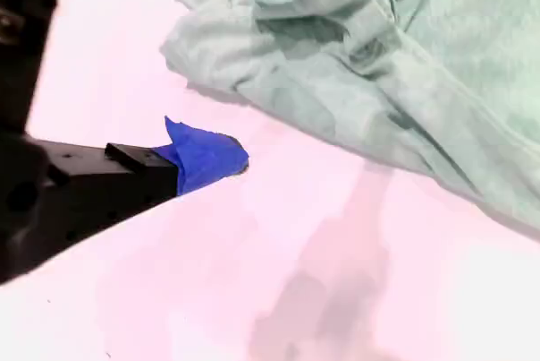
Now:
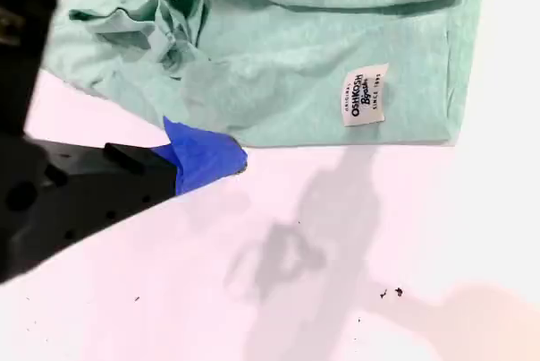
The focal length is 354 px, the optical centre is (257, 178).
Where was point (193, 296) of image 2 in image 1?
out of view
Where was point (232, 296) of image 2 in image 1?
out of view
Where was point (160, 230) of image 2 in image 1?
[297, 324]
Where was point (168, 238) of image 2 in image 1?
[313, 341]
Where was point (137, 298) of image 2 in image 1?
out of view
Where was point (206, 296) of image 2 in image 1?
out of view
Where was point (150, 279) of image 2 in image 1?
out of view
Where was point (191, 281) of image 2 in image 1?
out of view
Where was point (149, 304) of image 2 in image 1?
out of view
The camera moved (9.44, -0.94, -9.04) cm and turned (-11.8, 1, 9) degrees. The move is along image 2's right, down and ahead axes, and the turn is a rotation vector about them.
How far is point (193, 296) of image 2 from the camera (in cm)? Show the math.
In image 1: out of view, so can't triangulate
Estimated depth ≈ 24.1 cm
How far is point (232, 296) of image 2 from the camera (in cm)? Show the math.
In image 1: out of view, so can't triangulate
Estimated depth ≈ 21.9 cm
